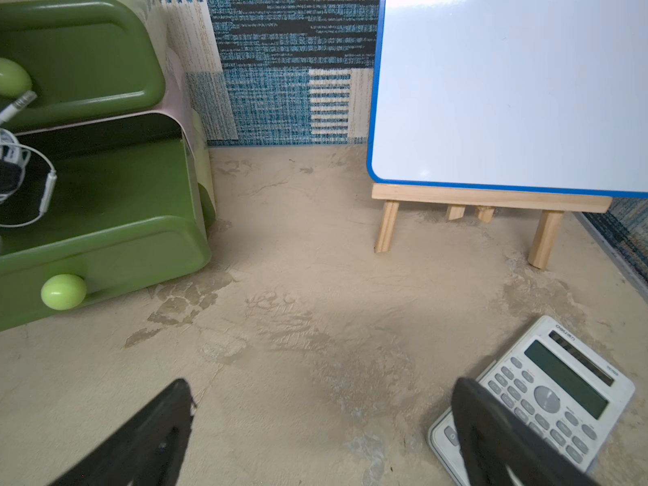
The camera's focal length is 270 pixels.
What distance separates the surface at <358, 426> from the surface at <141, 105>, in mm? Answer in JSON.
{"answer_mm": 320}
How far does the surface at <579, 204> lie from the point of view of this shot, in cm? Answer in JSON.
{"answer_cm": 26.7}
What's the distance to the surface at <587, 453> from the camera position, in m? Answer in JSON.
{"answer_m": 0.203}
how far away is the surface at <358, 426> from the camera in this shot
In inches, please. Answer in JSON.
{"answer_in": 9.0}
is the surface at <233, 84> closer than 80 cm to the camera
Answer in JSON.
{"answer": true}
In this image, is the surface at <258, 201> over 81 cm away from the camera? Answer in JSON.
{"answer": false}
